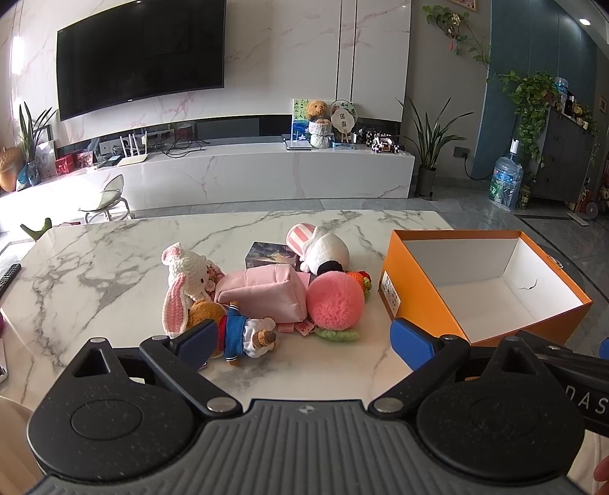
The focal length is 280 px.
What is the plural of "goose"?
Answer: Geese.
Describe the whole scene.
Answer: A black gripper with blue pads reaches toward a marble-patterned table with plush toys, a pink pouch and an open orange box with a white inside. Behind it, a long white cabinet stands below a wall-mounted TV. Green plants and a large water bottle are on the right side of the room.
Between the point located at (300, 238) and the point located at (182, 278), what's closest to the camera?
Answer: the point located at (182, 278)
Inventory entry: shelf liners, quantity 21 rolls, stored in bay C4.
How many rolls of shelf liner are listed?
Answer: The entry lists 21 rolls of shelf liner.
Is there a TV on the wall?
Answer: Yes, there is.
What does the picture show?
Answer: A robot's gripper faces a marble-patterned table holding a pile of soft toys, a pink pouch and an open orange box, in a living room.
